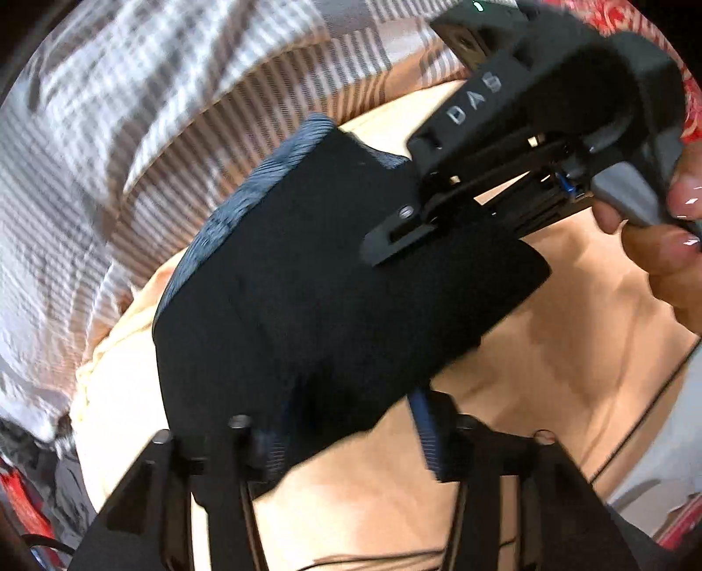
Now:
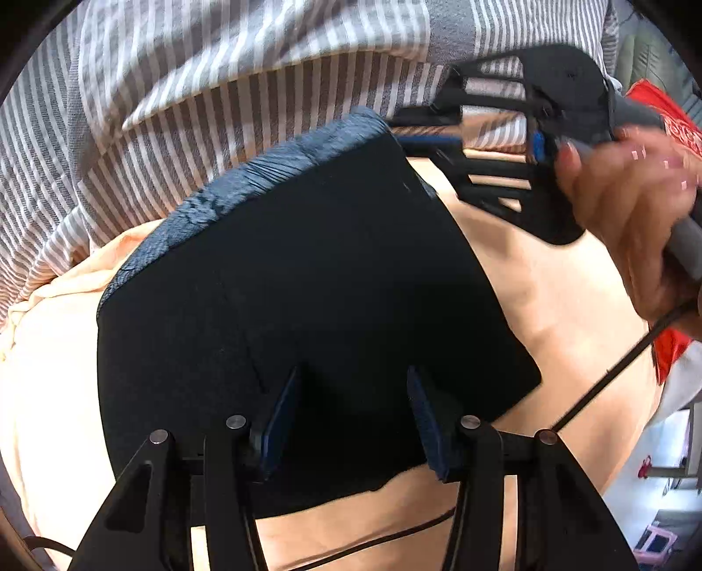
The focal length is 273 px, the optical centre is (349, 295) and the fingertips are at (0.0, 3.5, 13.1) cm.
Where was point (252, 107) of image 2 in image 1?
[216, 136]
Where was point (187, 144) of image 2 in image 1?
[180, 184]
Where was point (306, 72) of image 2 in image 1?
[242, 93]
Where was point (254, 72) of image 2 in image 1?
[203, 111]
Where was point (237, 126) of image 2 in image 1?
[212, 154]
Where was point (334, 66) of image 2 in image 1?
[262, 78]
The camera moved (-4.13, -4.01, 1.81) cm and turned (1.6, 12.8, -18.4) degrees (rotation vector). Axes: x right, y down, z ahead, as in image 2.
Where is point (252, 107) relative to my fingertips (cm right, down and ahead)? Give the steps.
Same point in image 1: (216, 136)
Lens distortion: noticeable, but triangulation still works here
Corrected for the turn = (216, 136) rotated by (-1.6, -12.8, 18.4) degrees = (201, 80)
Shift in x = 201 − 252 = -51 px
Pixels from centre = 201 − 349 = -148 px
Depth = (focal length × move right − pixels from centre × move ahead) / shift = (273 × (-4.13) − (-148) × 1.81) / (-51) = (-1127.49 − (-267.88)) / (-51) = -859.61 / (-51) = 16.9 cm
Right of the camera ≈ -7.8 cm
Down from the camera ≈ -14.9 cm
From the fingertips = (right, down, depth) − fingertips = (-7.8, -14.9, 16.9) − (0.0, 3.5, 13.1) = (-7.8, -18.4, 3.8) cm
Between the fingers? no
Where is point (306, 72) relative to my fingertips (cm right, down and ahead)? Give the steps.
Same point in image 1: (242, 93)
Lens distortion: noticeable, but triangulation still works here
Corrected for the turn = (242, 93) rotated by (-1.6, -12.8, 18.4) degrees = (246, 52)
Shift in x = 246 − 306 = -60 px
Pixels from centre = 246 − 349 = -103 px
Depth = (focal length × move right − pixels from centre × move ahead) / shift = (273 × (-4.13) − (-103) × 1.81) / (-60) = (-1127.49 − (-186.43)) / (-60) = -941.06 / (-60) = 15.7 cm
Right of the camera ≈ -3.4 cm
Down from the camera ≈ -17.2 cm
From the fingertips = (right, down, depth) − fingertips = (-3.4, -17.2, 15.7) − (0.0, 3.5, 13.1) = (-3.4, -20.7, 2.6) cm
Between the fingers? no
